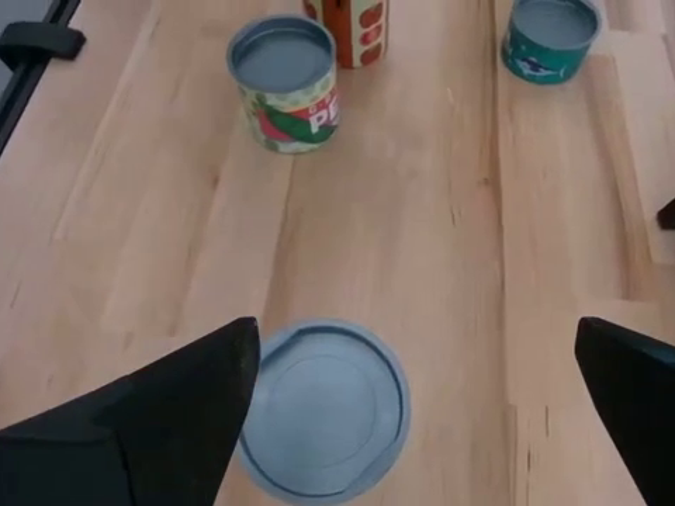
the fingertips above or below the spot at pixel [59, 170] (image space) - below
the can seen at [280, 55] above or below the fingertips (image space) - above
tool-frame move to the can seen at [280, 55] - 2.8 in to the left; 2.9 in up; 7.9 in forward
